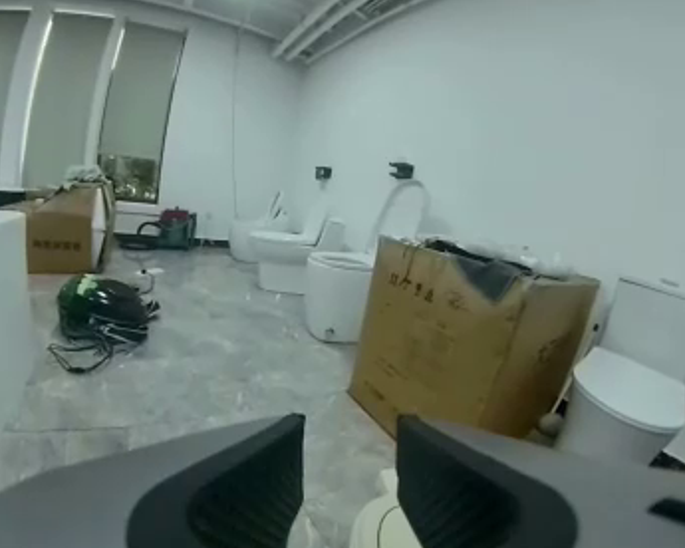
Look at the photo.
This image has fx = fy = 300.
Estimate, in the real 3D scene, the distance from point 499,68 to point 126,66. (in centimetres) approximately 364.5 centimetres
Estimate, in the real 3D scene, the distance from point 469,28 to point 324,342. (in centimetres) approximately 213.8 centimetres
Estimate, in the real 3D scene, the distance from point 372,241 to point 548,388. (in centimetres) approximately 130.6 centimetres
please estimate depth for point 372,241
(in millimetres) approximately 1933 millimetres
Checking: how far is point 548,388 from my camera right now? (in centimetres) approximately 96.2 centimetres
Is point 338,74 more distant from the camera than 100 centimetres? yes
